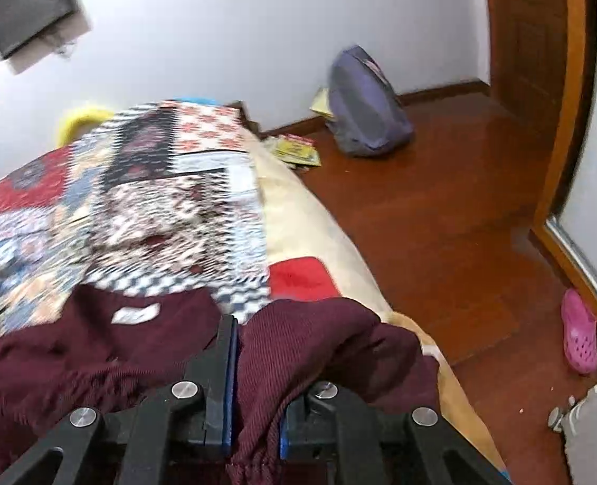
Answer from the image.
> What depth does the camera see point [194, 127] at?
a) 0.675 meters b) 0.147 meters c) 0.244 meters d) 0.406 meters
a
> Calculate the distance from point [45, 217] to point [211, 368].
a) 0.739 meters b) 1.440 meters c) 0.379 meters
a
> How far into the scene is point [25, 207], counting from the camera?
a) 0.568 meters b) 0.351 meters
a
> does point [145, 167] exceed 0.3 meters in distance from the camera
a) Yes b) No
a
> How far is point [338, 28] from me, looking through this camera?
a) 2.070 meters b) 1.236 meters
b
